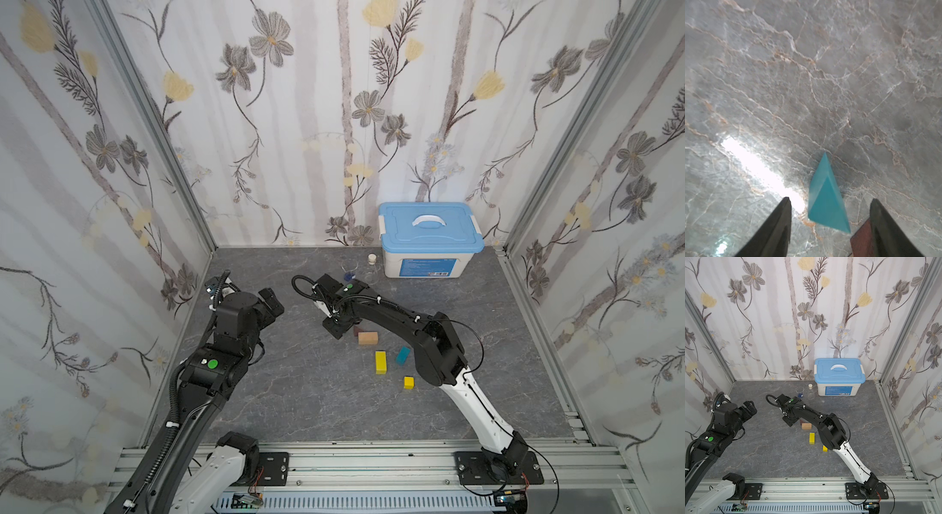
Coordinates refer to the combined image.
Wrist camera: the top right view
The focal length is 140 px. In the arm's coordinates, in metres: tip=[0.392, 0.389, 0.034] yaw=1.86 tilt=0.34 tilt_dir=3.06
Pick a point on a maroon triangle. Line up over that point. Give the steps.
Maroon triangle: at (861, 242)
Where the gripper would land: (826, 189)
Error right in the image ~ 0.028 m
Error up in the image ~ -0.042 m
Image right, in the arm's axes = (cos(yaw), sin(yaw)) = (cos(1.86), sin(1.86)) = (-0.285, 0.958)
Image up, in the arm's axes = (-sin(yaw), cos(yaw)) = (-0.958, -0.285)
Move = error right * image right + error up * image up = 0.028 * (-0.285, 0.958) + (-0.042) * (-0.958, -0.285) = (0.032, 0.039) m
New position = tip + move = (0.392, 0.389) + (0.032, 0.039) = (0.424, 0.428) m
Length of the move = sqrt(0.032**2 + 0.039**2) = 0.050 m
Already lined up (within 0.02 m)? 0.050 >= 0.02, so no
